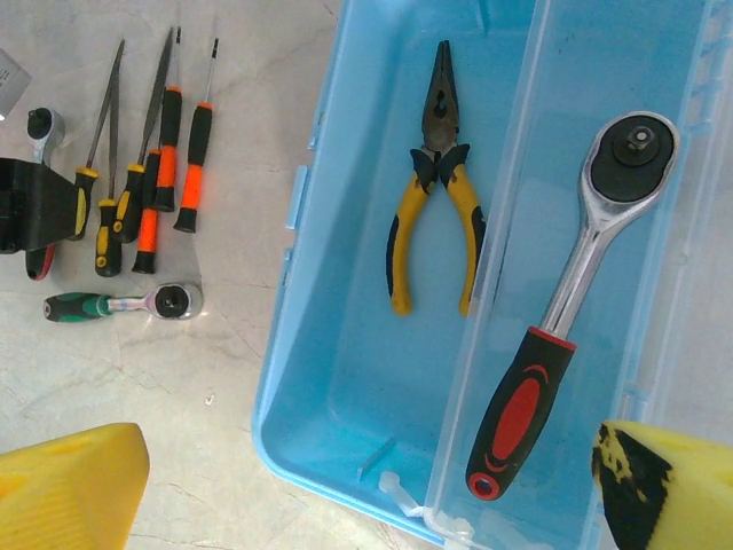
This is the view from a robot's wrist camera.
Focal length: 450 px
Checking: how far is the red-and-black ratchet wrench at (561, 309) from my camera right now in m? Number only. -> 0.162
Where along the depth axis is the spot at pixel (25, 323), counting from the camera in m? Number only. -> 0.396
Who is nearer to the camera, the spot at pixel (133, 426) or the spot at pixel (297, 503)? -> spot at pixel (133, 426)
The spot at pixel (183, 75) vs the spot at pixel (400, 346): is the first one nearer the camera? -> no
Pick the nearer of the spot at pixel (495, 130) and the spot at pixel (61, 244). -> spot at pixel (495, 130)
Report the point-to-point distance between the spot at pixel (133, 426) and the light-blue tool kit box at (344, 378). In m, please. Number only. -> 0.194
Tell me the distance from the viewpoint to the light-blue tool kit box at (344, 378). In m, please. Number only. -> 0.278
